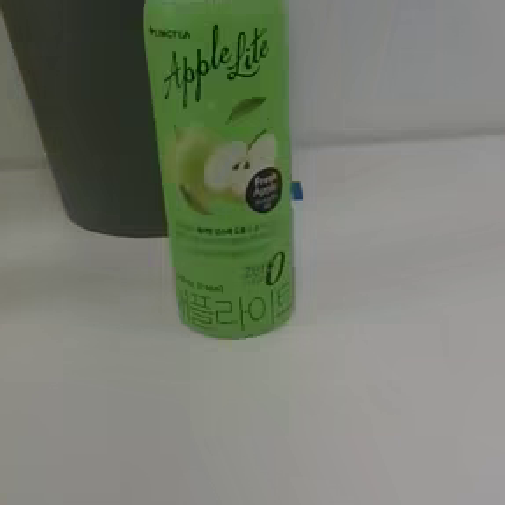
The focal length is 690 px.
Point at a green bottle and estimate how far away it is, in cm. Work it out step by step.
Pixel: (217, 32)
Edge pixels: (154, 102), (286, 98)
Size in pixels = √((286 - 154)² + (102 - 98)²) = 132 px
Actual size ≈ 5.8 cm
Depth = focal length × actual size / size in pixels = 690 × 5.8 / 132 = 30.3 cm
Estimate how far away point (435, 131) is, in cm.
63.0
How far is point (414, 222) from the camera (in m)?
0.472
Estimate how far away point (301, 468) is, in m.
0.274
